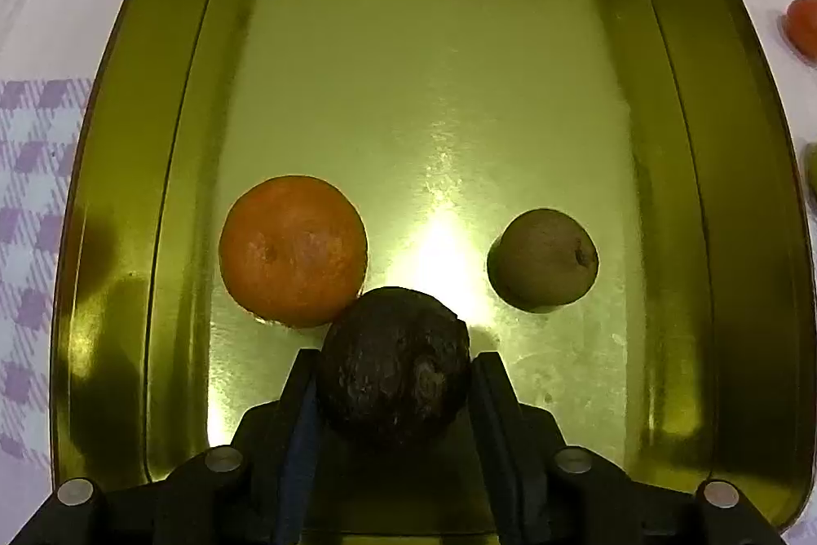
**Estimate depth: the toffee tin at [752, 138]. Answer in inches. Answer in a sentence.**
The range from the camera to the toffee tin at [752, 138] is 4.5in.

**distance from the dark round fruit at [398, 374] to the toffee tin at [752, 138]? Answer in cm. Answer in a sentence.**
The real-world distance between the dark round fruit at [398, 374] and the toffee tin at [752, 138] is approximately 11.7cm.

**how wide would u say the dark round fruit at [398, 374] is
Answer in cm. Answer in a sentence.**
The breadth of the dark round fruit at [398, 374] is about 3.4cm.

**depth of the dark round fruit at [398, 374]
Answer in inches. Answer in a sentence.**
From the viewpoint of this photo, the dark round fruit at [398, 374] is 4.0in away.

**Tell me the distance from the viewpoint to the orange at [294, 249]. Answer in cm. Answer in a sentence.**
The orange at [294, 249] is at a depth of 11.2cm.

